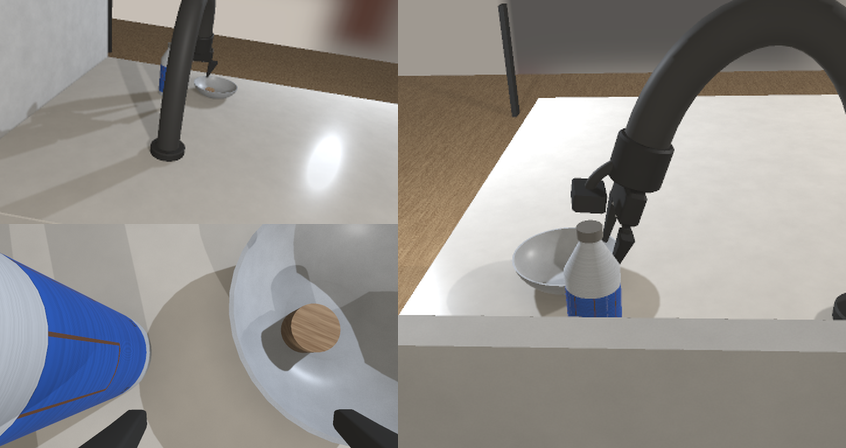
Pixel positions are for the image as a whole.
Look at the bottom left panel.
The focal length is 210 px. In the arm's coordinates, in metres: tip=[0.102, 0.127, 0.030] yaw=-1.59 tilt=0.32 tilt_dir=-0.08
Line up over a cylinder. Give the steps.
Cylinder: pixel (311, 329)
Spot straight below the gripper: (223, 387)
Offset right in the image ≈ 0.062 m
Offset up in the image ≈ 0.043 m
Image right, in the arm's axes = (cos(yaw), sin(yaw)) = (cos(-1.59), sin(-1.59)) = (-0.019, -1.000)
Image up, in the arm's axes = (-sin(yaw), cos(yaw)) = (1.000, -0.019)
Move = offset right × image right + offset up × image up = 0.062 × (-0.019, -1.000) + 0.043 × (1.000, -0.019) = (0.042, -0.063) m
Target = tip + move = (0.102, 0.127) + (0.042, -0.063) = (0.144, 0.064) m
Distance to move = √(0.042² + (-0.063)²) = 0.076 m
Already lined up (within 0.02 m)? 0.076 ≥ 0.02, so no
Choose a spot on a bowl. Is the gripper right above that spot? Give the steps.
Bowl: pixel (367, 296)
Spot straight below the gripper: (223, 387)
Offset right in the image ≈ 0.122 m
Offset up in the image ≈ 0.073 m
Image right, in the arm's axes = (cos(yaw), sin(yaw)) = (cos(-1.59), sin(-1.59)) = (-0.019, -1.000)
Image up, in the arm's axes = (-sin(yaw), cos(yaw)) = (1.000, -0.019)
Move = offset right × image right + offset up × image up = 0.122 × (-0.019, -1.000) + 0.073 × (1.000, -0.019) = (0.071, -0.123) m
Target = tip + move = (0.102, 0.127) + (0.071, -0.123) = (0.173, 0.004) m
Distance to move = √(0.071² + (-0.123)²) = 0.142 m
Lined up (within 0.02 m)? 0.142 ≥ 0.02, so no
